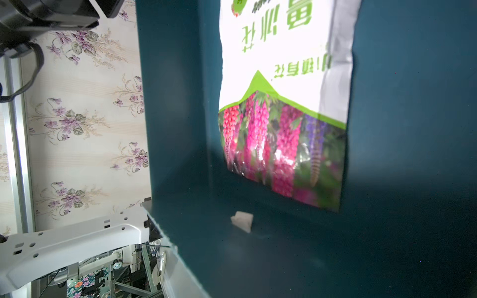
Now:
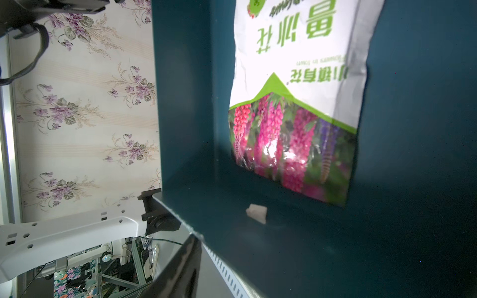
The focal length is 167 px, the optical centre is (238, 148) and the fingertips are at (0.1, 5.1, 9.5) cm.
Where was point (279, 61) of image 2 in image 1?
[264, 58]
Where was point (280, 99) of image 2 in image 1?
[265, 97]
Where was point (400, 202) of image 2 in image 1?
[398, 203]
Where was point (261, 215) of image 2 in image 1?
[246, 223]
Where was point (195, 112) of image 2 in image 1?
[187, 117]
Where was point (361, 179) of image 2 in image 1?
[355, 179]
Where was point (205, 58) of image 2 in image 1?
[194, 61]
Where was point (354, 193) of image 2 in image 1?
[348, 196]
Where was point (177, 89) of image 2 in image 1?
[165, 92]
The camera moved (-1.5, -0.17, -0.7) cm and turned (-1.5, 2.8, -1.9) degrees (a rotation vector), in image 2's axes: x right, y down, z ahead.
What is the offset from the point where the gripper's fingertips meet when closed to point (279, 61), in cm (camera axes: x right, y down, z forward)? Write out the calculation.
In image 1: (264, 58)
Lens distortion: small
With the camera's turn undone = (264, 58) rotated by (1.5, -2.8, 1.9) degrees = (259, 54)
Disparity in x = 259 - 279 = -20 px
Pixels from centre = 259 - 238 = 21 px
Depth = (focal length * move right - pixels from centre * move ahead) / disparity = (167 * (-1.5) - 21 * (-0.7)) / (-20) = (-250.5 - (-14.7)) / (-20) = -235.8 / (-20) = 11.8 cm
Right of the camera ≈ 2.9 cm
Down from the camera ≈ -5.7 cm
Offset = (right, down, depth) - fingertips = (2.9, -5.7, 11.8) - (0.1, 5.1, 9.5) = (2.8, -10.8, 2.3) cm
Is that point where the fingertips would close? no
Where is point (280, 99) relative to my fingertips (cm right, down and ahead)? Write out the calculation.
In image 1: (265, 97)
Lens distortion: small
With the camera's turn undone = (265, 97) rotated by (1.5, -2.8, 1.9) degrees = (259, 93)
Disparity in x = 259 - 280 = -21 px
Pixels from centre = 259 - 238 = 21 px
Depth = (focal length * move right - pixels from centre * move ahead) / disparity = (167 * (-1.5) - 21 * (-0.7)) / (-21) = (-250.5 - (-14.7)) / (-21) = -235.8 / (-21) = 11.2 cm
Right of the camera ≈ 2.8 cm
Down from the camera ≈ -3.0 cm
Offset = (right, down, depth) - fingertips = (2.8, -3.0, 11.2) - (0.1, 5.1, 9.5) = (2.7, -8.1, 1.7) cm
Is that point where the fingertips would close? no
